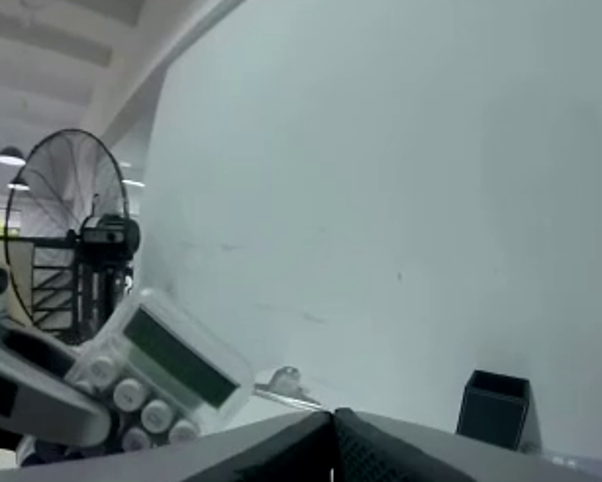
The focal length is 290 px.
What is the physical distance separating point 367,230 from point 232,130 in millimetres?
684

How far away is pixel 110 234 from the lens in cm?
100.0

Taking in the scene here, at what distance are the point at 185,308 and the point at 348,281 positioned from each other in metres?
0.78

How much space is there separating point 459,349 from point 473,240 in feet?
0.62

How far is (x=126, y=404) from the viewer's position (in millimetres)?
139

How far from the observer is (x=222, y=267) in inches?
37.75

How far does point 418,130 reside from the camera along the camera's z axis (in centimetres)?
54.0

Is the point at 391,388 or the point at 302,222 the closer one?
the point at 391,388

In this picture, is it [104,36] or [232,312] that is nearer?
[232,312]

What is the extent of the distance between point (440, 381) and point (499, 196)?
334 millimetres

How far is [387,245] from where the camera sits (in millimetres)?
560

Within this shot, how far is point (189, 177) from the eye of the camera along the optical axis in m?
1.22

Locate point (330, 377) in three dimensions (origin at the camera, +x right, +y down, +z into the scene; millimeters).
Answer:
(62, 301, 612)

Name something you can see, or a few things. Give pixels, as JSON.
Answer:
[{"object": "fan", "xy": [65, 220]}]

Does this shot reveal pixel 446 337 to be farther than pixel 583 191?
Yes

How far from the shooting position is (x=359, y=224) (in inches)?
24.02

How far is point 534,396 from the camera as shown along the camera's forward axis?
0.34m

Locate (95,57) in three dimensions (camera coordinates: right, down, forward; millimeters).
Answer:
(-2941, -2598, 3457)
